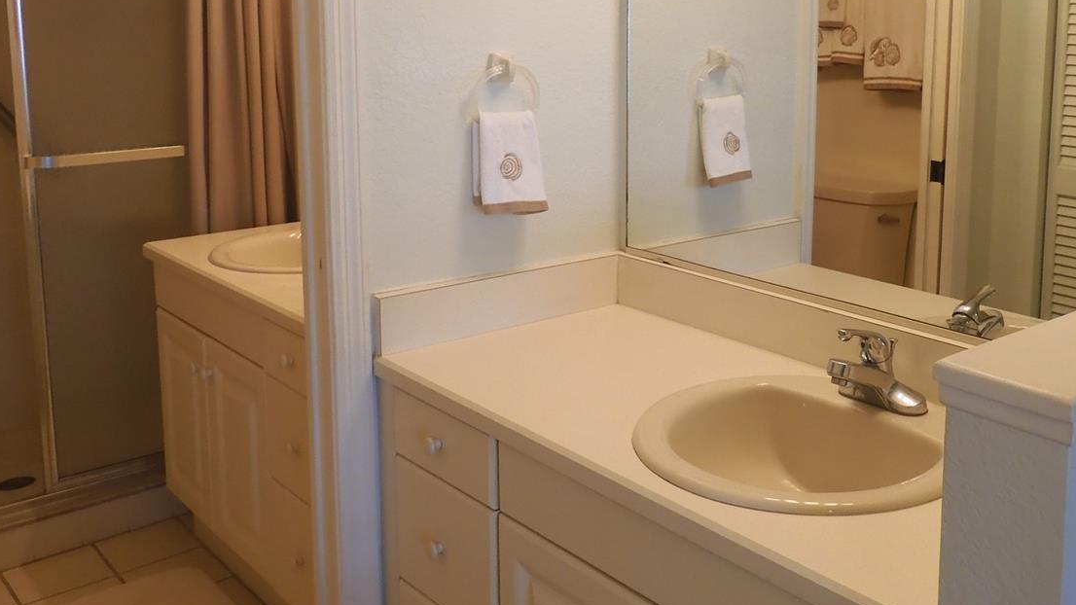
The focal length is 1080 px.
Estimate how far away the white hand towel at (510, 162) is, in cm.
201.3
